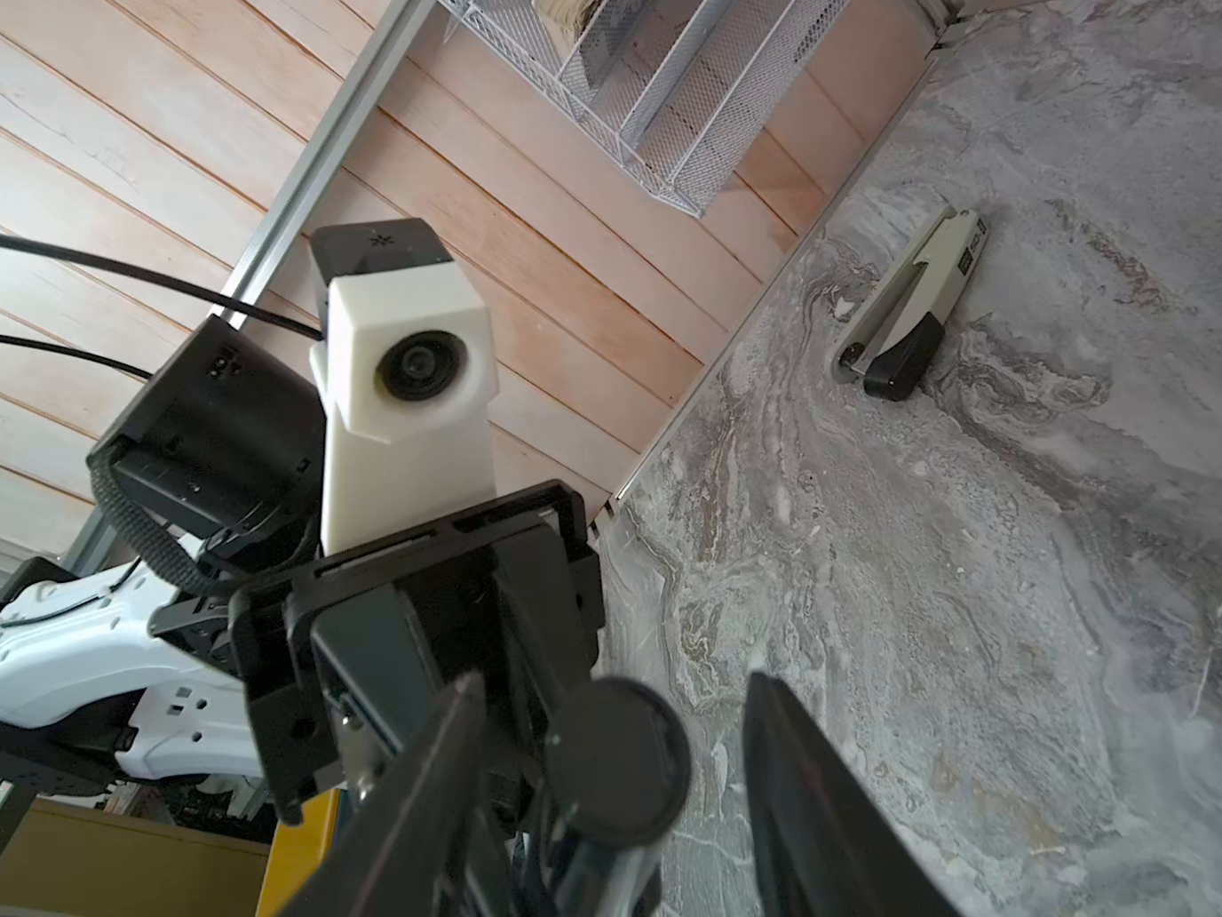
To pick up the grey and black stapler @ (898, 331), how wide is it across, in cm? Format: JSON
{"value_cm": 5.3}
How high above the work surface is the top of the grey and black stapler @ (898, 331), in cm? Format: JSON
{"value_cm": 3.0}
